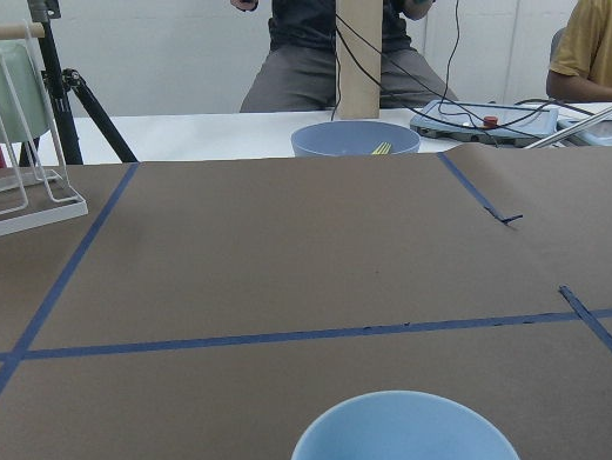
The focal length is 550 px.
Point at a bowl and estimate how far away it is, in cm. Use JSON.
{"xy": [348, 135], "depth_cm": 90.1}
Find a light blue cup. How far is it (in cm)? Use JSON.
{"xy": [387, 444], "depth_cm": 21.5}
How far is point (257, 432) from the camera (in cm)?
30.7
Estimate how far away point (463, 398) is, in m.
0.331
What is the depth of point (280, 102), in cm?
142.8
